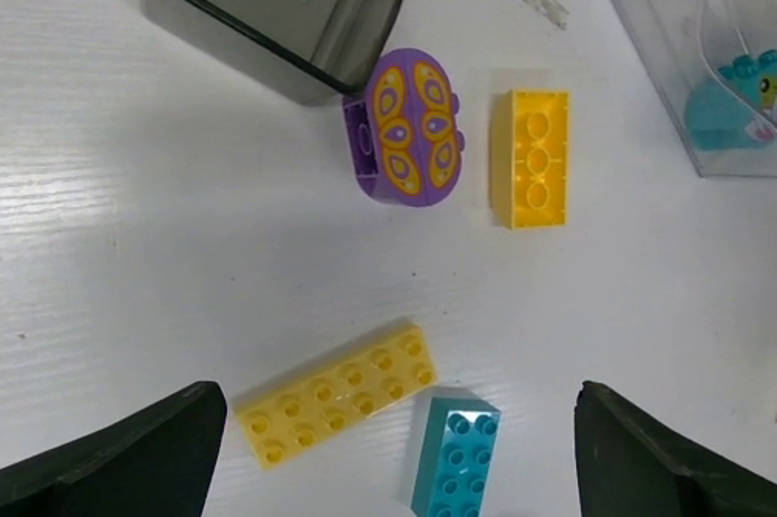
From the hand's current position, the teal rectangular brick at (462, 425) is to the right.
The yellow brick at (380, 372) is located 5.5 inches from the end effector's fingertips.
